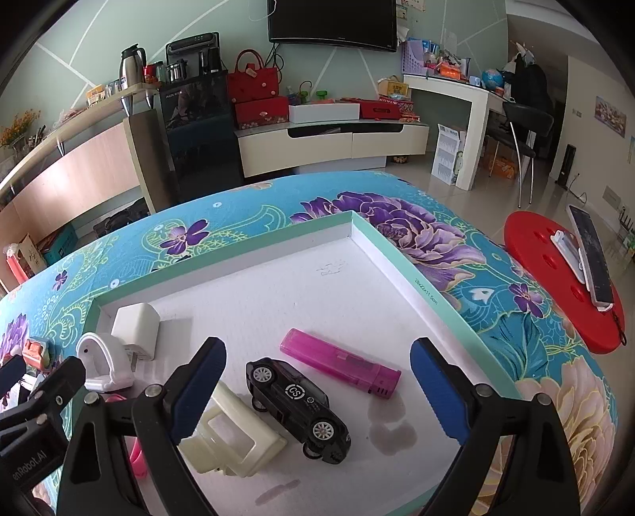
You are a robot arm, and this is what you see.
closer to camera: the black toy car or the white charger?
Answer: the black toy car
Determine the physical width of the pink lighter.
Answer: 1.9 cm
If I'm looking through this camera, how far away is the shallow white box?
Answer: 19.3 cm
